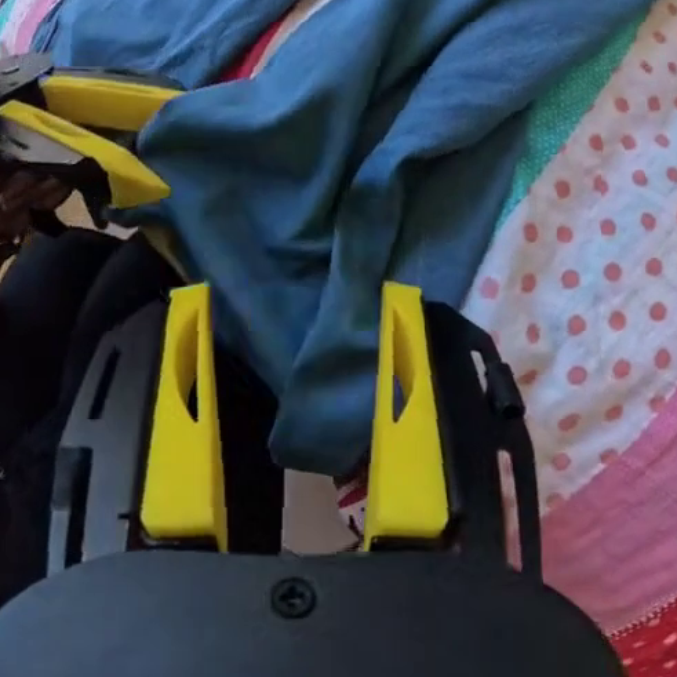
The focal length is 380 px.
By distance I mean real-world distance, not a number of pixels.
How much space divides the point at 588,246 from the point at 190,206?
0.597 ft

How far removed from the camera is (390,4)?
0.457 feet

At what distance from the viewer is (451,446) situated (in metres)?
0.076

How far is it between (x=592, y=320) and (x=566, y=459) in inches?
2.36

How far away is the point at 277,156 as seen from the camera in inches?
6.32

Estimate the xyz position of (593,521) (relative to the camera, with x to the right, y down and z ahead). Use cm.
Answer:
(12.0, 8.6, 14.9)

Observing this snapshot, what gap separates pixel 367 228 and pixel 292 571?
0.139m

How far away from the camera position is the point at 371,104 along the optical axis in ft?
0.528

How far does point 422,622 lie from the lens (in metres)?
0.046

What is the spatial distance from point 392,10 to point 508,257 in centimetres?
12.7

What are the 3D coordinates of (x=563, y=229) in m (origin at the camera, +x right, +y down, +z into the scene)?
(0.099, -0.045, 0.150)

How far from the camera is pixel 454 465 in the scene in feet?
0.240

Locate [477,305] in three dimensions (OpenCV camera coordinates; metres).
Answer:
(0.059, -0.013, 0.159)

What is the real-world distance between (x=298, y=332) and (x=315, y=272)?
0.029 m

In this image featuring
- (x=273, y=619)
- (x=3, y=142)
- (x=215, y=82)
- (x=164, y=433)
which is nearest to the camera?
(x=273, y=619)

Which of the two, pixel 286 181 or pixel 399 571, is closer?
pixel 399 571

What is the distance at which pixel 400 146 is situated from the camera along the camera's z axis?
0.151 m

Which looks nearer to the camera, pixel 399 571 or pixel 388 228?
pixel 399 571

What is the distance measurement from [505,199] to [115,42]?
0.269 meters

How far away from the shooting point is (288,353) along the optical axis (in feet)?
0.569

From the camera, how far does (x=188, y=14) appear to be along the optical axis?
0.181m

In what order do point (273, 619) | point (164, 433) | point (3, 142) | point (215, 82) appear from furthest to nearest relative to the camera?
point (215, 82)
point (3, 142)
point (164, 433)
point (273, 619)

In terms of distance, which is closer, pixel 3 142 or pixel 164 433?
pixel 164 433
